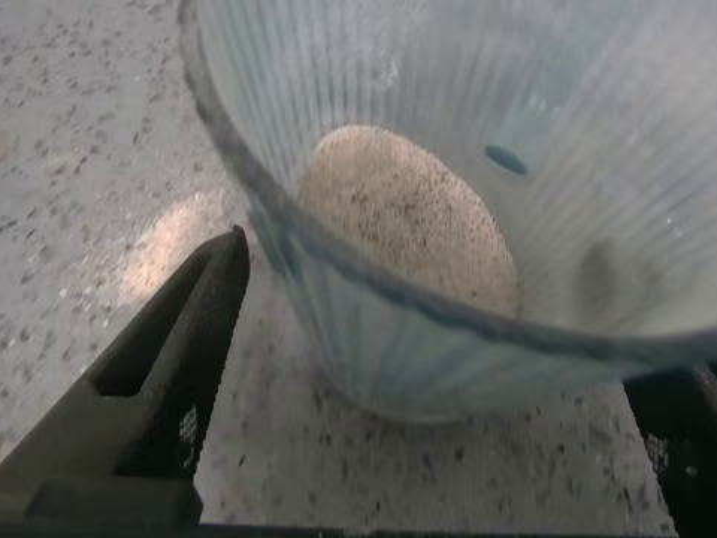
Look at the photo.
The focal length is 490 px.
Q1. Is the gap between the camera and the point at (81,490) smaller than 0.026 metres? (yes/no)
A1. no

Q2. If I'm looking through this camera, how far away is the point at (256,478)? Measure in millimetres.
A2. Maybe 130 millimetres.

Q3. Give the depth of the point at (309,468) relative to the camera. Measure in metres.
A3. It's about 0.132 metres away.

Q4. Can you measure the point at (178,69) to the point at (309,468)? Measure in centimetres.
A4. About 15.0 centimetres, straight-line.

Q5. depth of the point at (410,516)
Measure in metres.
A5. 0.129 metres, roughly.

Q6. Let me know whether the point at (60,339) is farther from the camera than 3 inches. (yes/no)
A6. yes

